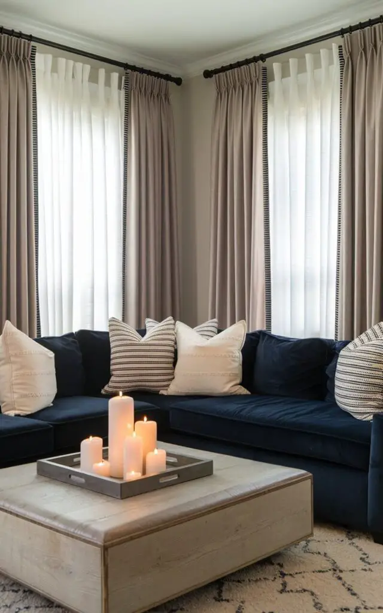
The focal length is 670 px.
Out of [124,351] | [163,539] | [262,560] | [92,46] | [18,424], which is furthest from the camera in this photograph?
[92,46]

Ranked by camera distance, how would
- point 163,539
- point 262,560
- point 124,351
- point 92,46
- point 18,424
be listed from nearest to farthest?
point 163,539 → point 262,560 → point 18,424 → point 124,351 → point 92,46

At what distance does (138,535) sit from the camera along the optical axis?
2.00 meters

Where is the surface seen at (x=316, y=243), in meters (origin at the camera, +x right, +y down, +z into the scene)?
(0.89, -0.44, 4.73)

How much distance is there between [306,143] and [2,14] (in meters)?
2.24

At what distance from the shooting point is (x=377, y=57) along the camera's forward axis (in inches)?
170

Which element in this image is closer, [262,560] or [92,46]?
[262,560]

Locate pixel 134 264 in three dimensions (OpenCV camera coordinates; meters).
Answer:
(-0.45, -0.33, 5.28)

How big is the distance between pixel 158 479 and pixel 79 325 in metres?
2.71

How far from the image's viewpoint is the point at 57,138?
4.80 metres

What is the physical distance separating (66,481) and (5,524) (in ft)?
0.88

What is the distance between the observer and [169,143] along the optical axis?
554 centimetres

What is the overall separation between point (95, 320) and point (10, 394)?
1.59 m

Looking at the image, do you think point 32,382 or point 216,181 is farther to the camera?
point 216,181

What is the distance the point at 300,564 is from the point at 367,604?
373mm

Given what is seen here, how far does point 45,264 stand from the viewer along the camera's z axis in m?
4.71

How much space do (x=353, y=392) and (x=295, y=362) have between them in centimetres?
66

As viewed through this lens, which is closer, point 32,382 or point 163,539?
point 163,539

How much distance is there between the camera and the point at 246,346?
418 centimetres

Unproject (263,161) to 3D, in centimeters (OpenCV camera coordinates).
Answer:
(54, -108, 501)

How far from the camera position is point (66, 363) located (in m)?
4.02

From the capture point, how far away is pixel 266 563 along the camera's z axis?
8.44 ft

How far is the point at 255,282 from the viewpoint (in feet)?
16.6
